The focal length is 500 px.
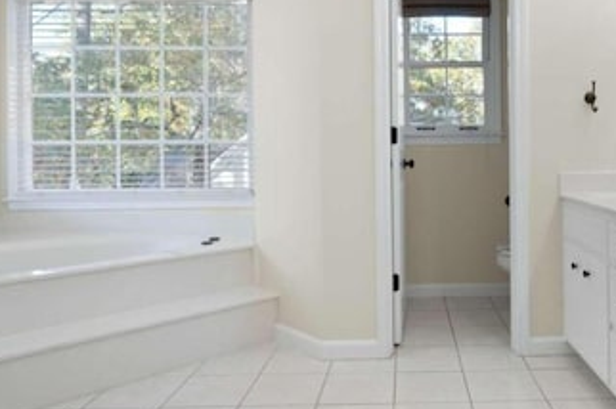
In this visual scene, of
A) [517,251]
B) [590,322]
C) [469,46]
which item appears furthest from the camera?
[469,46]

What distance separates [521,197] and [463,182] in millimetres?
1012

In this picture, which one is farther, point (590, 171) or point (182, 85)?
point (182, 85)

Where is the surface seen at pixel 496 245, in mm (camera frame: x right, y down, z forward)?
(1278, 278, 3218)

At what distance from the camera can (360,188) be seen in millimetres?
2386

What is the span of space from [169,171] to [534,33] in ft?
8.03

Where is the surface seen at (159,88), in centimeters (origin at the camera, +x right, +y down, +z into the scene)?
(-91, -77, 346)

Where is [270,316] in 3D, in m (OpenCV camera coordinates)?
(-0.15, 0.56, 2.75)

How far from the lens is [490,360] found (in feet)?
7.57

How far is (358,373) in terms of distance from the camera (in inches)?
91.5

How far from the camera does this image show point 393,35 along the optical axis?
91.3 inches

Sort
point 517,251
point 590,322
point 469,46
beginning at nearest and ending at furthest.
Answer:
point 590,322 < point 517,251 < point 469,46

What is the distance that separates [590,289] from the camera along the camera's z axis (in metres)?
1.88

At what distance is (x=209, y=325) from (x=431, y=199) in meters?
1.57

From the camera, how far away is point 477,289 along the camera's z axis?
3.28 m

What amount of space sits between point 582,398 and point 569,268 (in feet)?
1.79

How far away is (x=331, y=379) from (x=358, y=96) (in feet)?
4.18

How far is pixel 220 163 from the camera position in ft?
11.4

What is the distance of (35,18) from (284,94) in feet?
6.65

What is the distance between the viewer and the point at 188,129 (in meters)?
3.47

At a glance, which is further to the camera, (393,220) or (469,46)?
(469,46)

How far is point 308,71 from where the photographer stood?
2.39 meters
